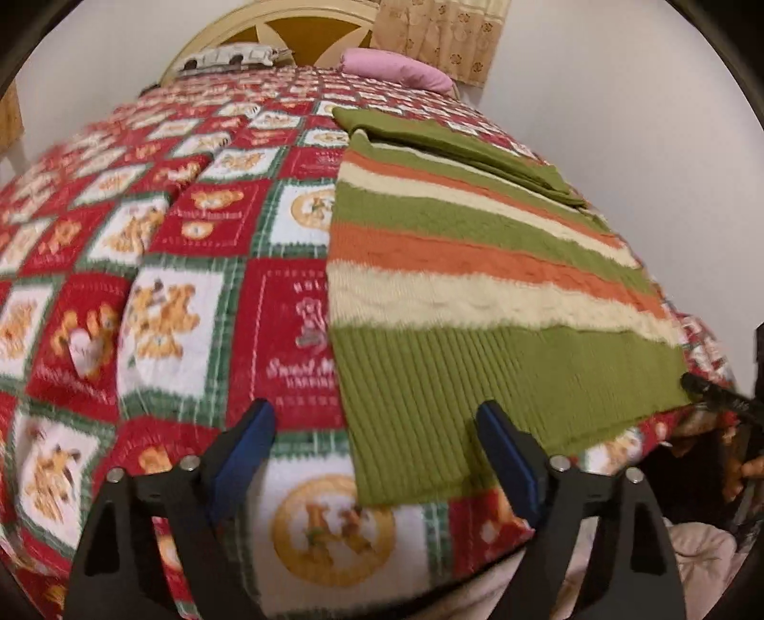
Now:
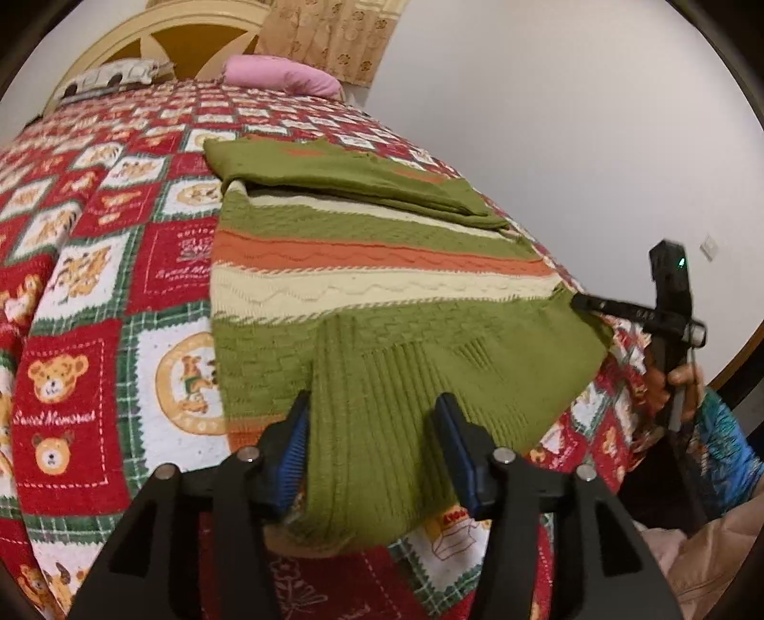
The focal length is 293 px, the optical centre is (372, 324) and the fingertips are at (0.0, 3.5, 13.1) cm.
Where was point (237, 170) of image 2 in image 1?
[360, 122]
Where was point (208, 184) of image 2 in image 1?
[338, 134]
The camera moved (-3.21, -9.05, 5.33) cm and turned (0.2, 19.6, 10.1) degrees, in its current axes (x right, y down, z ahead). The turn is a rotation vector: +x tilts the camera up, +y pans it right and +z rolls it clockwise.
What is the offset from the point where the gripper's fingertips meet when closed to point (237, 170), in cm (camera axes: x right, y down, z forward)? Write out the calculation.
Same point in image 1: (360, 122)
Lens distortion: too large to triangulate
Estimated depth ~ 20.2 cm
Right of the camera ~ -11.4 cm
Down from the camera ~ -13.0 cm
Offset = (right, down, depth) - fingertips = (-11.4, -13.0, 20.2) - (0.0, 3.5, 13.1) = (-11.4, -16.5, 7.1) cm
Between the fingers? no
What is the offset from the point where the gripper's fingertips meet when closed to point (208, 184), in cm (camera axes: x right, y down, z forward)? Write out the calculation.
Same point in image 1: (338, 134)
Lens distortion: too large to triangulate
Estimated depth ~ 22.7 cm
Right of the camera ~ -15.8 cm
Down from the camera ~ -13.6 cm
Offset = (right, down, depth) - fingertips = (-15.8, -13.6, 22.7) - (0.0, 3.5, 13.1) = (-15.8, -17.1, 9.6) cm
Between the fingers? no
